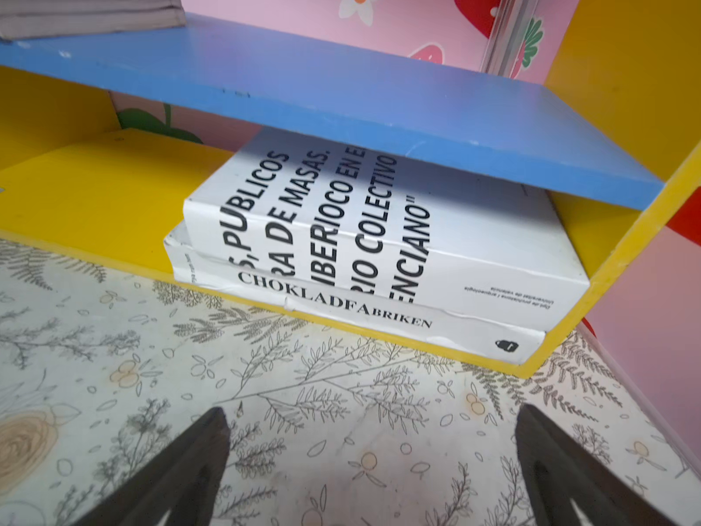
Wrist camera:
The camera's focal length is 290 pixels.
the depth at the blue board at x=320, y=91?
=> roughly 15.4 centimetres
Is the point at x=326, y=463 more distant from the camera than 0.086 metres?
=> yes
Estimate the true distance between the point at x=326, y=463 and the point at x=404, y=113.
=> roughly 17.7 centimetres
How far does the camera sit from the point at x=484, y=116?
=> roughly 15.7 centimetres
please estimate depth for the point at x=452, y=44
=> roughly 39.7 centimetres
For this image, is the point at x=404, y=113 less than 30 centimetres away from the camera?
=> yes
